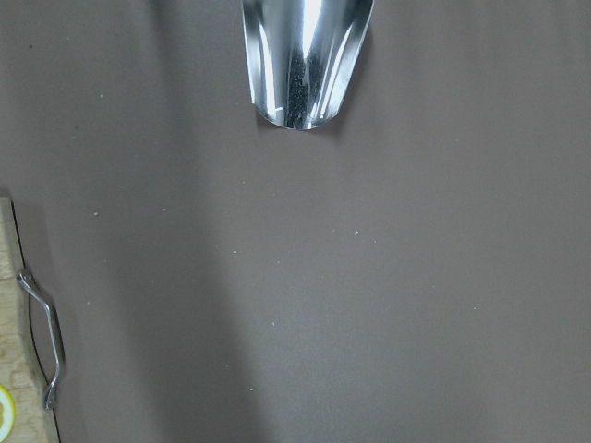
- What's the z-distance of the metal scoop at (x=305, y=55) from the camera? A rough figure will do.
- The depth is 319 mm.
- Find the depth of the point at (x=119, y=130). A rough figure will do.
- 345 mm or so.
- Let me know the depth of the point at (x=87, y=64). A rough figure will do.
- About 340 mm from the camera.
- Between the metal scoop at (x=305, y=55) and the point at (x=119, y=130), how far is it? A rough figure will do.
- ~160 mm
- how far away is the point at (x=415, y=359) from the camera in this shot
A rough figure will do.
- It's roughly 365 mm from the lens.
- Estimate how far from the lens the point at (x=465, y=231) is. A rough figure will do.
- The point at (x=465, y=231) sits about 358 mm away.
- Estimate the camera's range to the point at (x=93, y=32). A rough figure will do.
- That's 339 mm.
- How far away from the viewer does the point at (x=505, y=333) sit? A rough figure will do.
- That's 365 mm.
